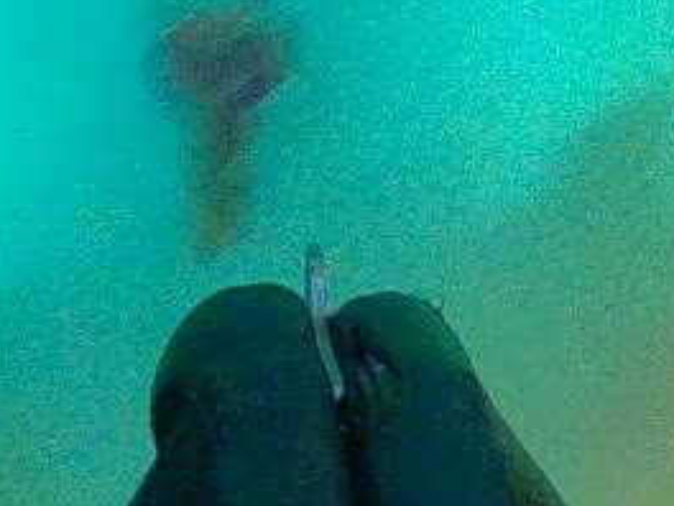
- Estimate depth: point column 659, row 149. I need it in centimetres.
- 31.9 cm, roughly.
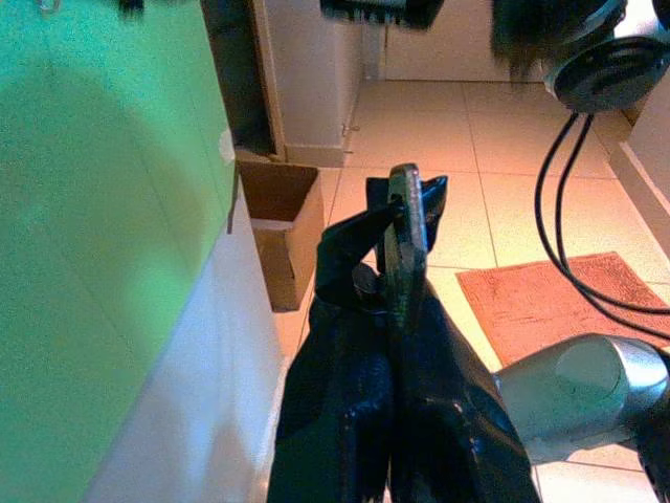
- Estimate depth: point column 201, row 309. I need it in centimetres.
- 52.4 cm, roughly.
